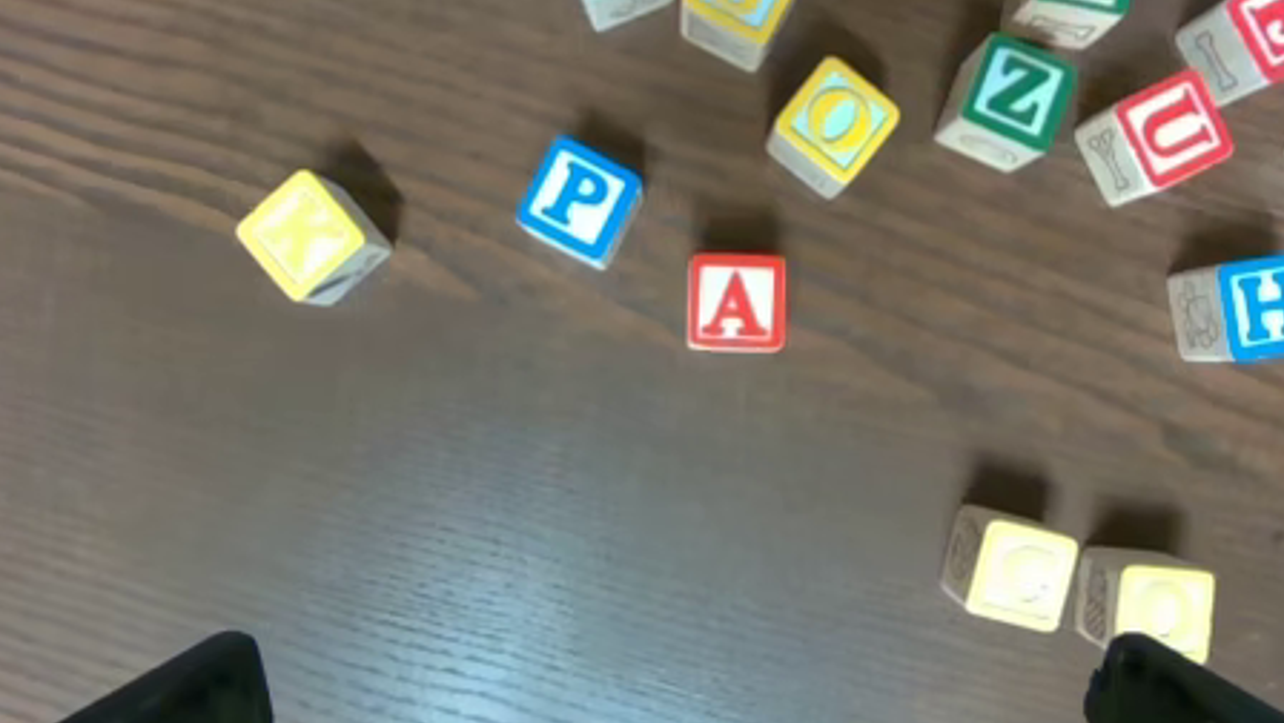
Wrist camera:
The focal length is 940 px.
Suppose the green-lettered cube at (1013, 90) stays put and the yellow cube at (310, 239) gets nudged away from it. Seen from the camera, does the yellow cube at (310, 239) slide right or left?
left
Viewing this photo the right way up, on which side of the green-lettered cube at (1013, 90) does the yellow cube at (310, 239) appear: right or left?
left
